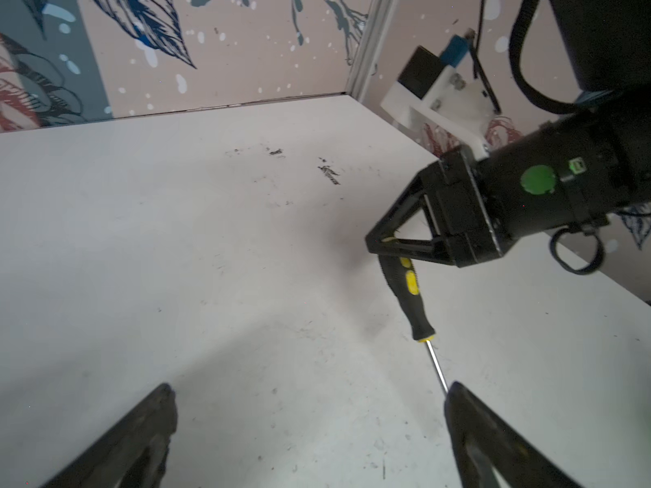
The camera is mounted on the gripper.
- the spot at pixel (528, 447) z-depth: 70 millimetres
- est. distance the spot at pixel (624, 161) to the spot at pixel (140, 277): 333 millimetres
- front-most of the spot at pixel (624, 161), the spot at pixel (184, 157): the spot at pixel (624, 161)
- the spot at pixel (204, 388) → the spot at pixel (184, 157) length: 285 millimetres
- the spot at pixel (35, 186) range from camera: 265 millimetres
